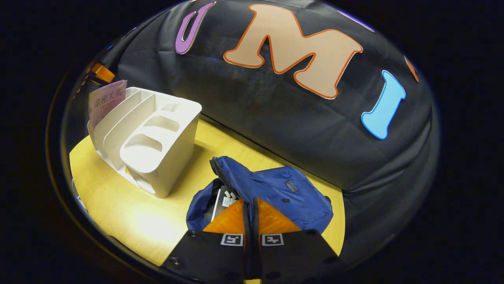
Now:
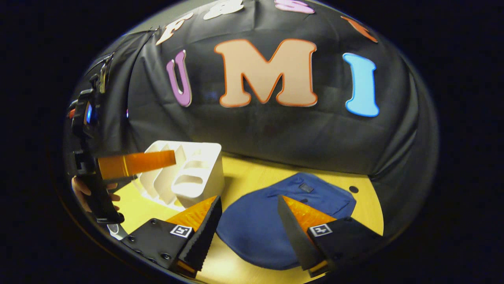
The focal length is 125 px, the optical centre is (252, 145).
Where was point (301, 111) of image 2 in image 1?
[314, 100]
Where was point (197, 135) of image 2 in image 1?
[180, 90]
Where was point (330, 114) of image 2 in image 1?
[342, 117]
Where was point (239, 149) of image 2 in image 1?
[222, 117]
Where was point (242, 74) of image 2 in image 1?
[267, 36]
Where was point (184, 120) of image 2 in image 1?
[172, 70]
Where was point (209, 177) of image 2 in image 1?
[174, 144]
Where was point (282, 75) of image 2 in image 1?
[312, 55]
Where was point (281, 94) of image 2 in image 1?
[301, 73]
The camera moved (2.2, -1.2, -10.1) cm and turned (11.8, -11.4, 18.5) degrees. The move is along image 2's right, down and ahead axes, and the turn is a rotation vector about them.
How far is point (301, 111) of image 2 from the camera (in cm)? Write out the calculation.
Same point in image 1: (314, 100)
Lens distortion: too large to triangulate
Estimated depth ≈ 42.4 cm
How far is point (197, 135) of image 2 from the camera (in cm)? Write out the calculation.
Same point in image 1: (180, 90)
Lens distortion: too large to triangulate
Estimated depth ≈ 61.8 cm
